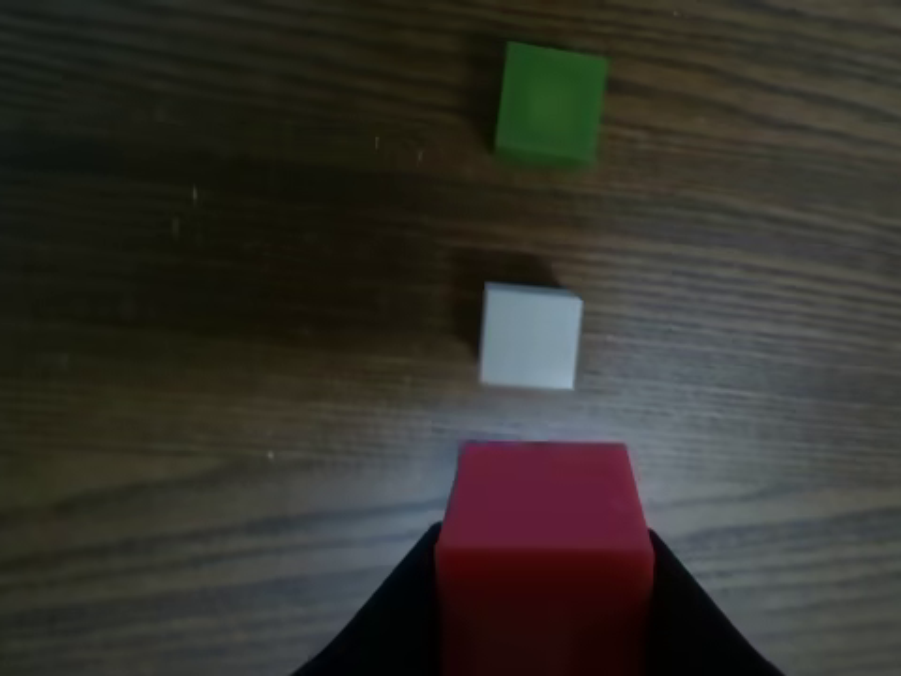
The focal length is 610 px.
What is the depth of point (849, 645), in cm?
22.7
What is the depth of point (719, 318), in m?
0.200
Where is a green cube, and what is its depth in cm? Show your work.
Position in the image: (554, 81)
Edge pixels: (543, 163), (557, 51)
Apparent size = sqrt((557 - 543)^2 + (163 - 51)^2) = 113 px
Real size: about 2.8 cm
Distance from the camera = focal length * real size / apparent size = 610 * 2.8 / 113 = 15.1 cm
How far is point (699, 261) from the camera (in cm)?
19.6
